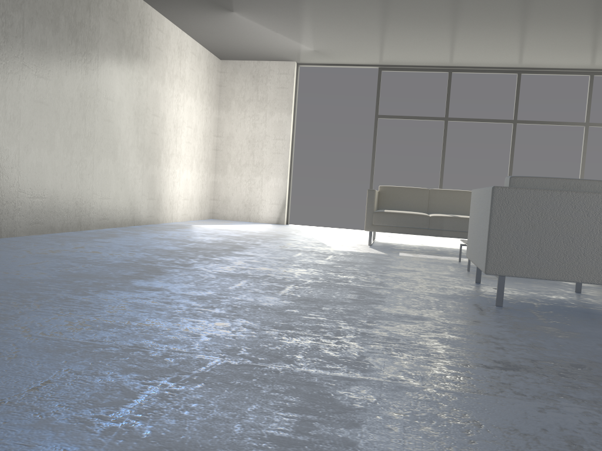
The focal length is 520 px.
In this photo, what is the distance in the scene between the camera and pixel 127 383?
4.18ft

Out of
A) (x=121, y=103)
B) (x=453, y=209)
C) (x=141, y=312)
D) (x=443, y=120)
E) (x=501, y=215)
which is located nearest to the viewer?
(x=141, y=312)

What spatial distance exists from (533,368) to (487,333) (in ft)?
1.32

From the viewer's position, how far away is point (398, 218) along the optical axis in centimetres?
539

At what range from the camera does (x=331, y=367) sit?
149 centimetres

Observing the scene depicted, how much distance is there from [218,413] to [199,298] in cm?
119

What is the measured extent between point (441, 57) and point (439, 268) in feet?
13.9

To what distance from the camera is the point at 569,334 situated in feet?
6.88

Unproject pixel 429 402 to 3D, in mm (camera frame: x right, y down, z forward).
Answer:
(316, 435, 1281)

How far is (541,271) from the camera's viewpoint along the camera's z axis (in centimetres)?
252

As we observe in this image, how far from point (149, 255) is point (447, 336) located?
2309 millimetres

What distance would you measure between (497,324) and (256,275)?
4.56ft

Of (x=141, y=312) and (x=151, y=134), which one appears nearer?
(x=141, y=312)

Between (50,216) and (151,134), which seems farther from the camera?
(151,134)

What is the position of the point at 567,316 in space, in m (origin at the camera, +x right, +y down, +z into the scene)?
(1.26, 0.43, 2.46)

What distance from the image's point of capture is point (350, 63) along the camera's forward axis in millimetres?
7847

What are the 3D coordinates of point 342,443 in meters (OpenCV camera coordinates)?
(0.08, 0.43, 1.04)

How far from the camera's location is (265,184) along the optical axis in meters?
8.11

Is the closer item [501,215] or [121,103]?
[501,215]

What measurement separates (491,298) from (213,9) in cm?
463

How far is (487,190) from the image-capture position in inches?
106

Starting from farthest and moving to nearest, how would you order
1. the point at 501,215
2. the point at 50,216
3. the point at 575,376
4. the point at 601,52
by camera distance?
the point at 601,52, the point at 50,216, the point at 501,215, the point at 575,376

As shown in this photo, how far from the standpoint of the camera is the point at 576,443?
111cm
